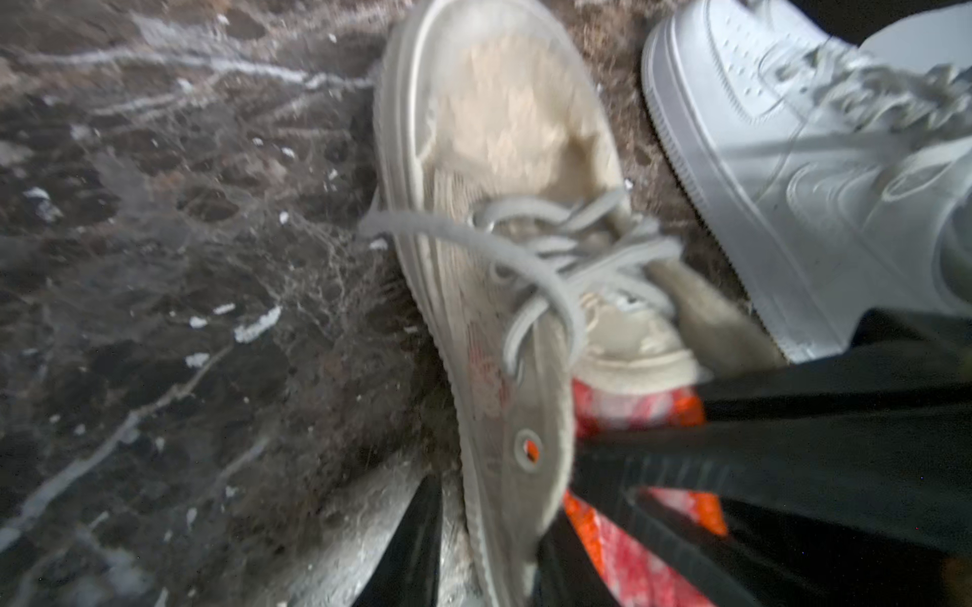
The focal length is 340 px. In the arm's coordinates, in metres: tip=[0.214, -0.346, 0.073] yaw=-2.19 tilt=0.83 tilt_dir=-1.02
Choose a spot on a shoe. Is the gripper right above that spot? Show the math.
Shoe: at (818, 146)
Spot straight below the gripper: (422, 454)
Gap right in the picture ≈ 0.223 m
Gap up in the picture ≈ 0.161 m
Picture right, in the arm's axes = (cos(yaw), sin(yaw)) = (cos(-2.19), sin(-2.19)) = (-0.580, -0.814)
Picture up, in the arm's axes = (-sin(yaw), cos(yaw)) = (0.814, -0.580)
Move = gap right * picture right + gap up * picture up = 0.223 * (-0.580, -0.814) + 0.161 * (0.814, -0.580) = (0.002, -0.275) m
Target = tip + move = (0.214, -0.346) + (0.002, -0.275) = (0.216, -0.621) m
Length of the move = sqrt(0.002^2 + (-0.275)^2) = 0.275 m
Lined up (within 0.02 m)? 0.275 >= 0.02, so no
